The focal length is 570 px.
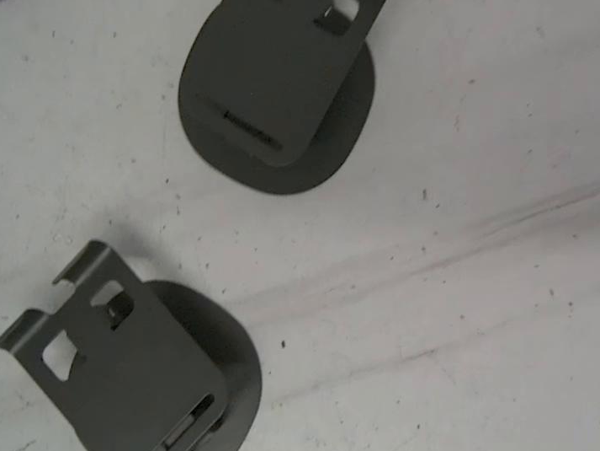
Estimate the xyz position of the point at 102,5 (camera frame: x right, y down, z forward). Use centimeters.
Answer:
(-8.4, -9.0, 27.1)

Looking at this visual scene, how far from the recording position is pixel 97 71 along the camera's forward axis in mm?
270

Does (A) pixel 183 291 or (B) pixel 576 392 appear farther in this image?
(A) pixel 183 291

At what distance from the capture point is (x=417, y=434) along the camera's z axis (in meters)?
0.232

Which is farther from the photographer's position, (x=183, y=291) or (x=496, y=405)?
(x=183, y=291)

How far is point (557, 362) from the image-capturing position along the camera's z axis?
0.221 m

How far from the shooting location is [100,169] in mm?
268

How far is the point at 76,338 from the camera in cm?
24.7

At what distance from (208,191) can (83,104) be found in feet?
0.220

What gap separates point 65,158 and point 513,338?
20.9cm

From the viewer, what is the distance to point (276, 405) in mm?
246

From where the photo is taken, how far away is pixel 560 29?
0.746 feet

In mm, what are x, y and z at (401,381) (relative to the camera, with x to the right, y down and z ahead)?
(44, 62, 234)

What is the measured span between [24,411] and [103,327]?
0.062 m

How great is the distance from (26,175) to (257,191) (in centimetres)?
10.4

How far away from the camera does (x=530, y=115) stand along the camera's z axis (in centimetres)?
22.8

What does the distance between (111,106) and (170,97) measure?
2.7 cm

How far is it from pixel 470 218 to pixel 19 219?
0.652 ft

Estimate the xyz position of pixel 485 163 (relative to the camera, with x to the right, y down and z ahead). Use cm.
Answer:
(8.0, -2.4, 23.1)

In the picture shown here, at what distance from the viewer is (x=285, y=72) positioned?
0.231 m
